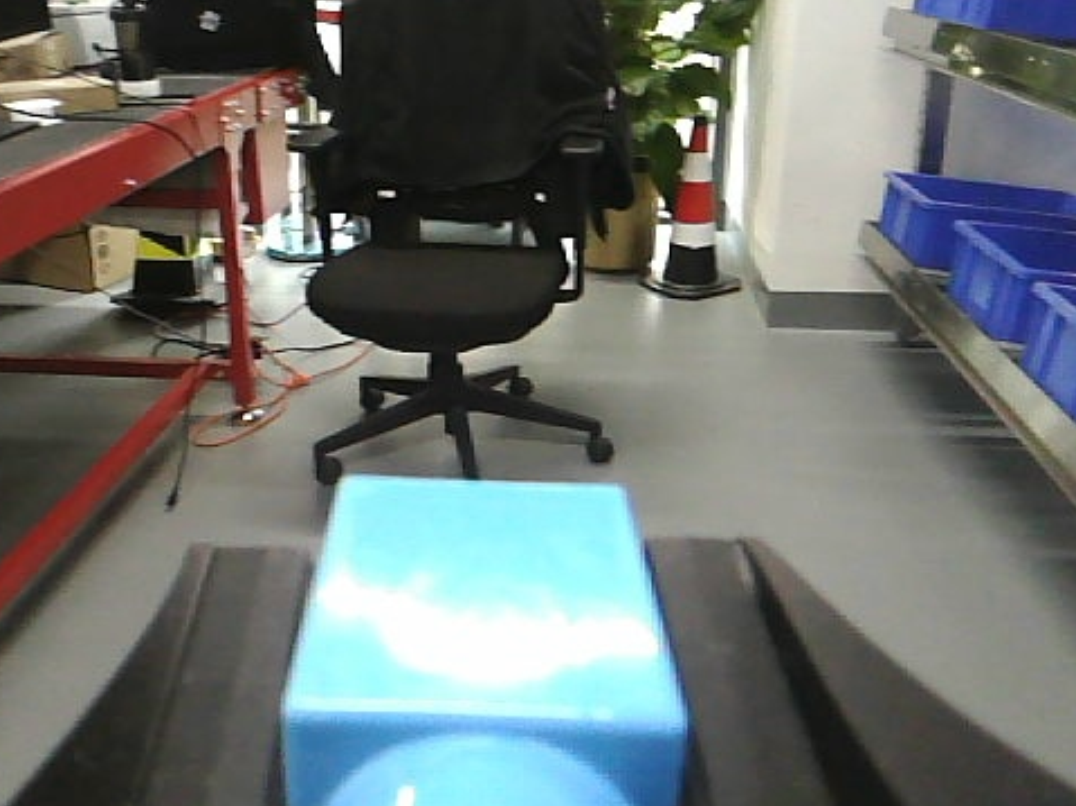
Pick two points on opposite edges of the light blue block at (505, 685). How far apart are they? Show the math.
Actual span ≈ 3.0 cm
Edge pixels: (286, 685), (684, 685)
Span in the image = 684 − 286 = 398 px
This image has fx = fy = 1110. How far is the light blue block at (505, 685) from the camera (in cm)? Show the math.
Depth = focal length × actual span / span in the image = 1110 × 3.0 / 398 = 8.4 cm
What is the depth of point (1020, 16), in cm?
199.3
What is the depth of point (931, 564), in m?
1.905
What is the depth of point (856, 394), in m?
2.542
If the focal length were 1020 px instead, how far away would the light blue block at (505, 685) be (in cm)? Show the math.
Depth = focal length × actual span / span in the image = 1020 × 3.0 / 398 = 7.7 cm
